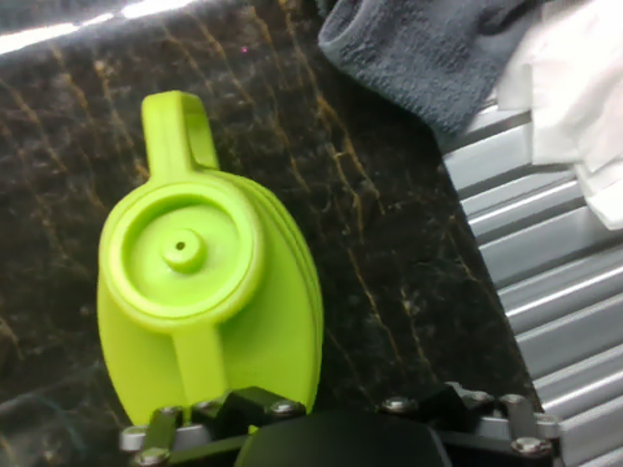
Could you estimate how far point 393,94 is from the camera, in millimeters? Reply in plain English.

The distance from the camera to point 393,94 is 409 mm.

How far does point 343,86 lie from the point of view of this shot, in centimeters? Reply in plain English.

In this image, the depth of point 343,86 is roughly 45.6 cm.

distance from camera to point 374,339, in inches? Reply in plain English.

Point 374,339 is at a depth of 18.1 in.

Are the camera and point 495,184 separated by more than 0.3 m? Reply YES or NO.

YES

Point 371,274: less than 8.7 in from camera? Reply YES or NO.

NO

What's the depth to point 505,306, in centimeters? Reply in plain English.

The distance between the lens and point 505,306 is 46.3 cm.

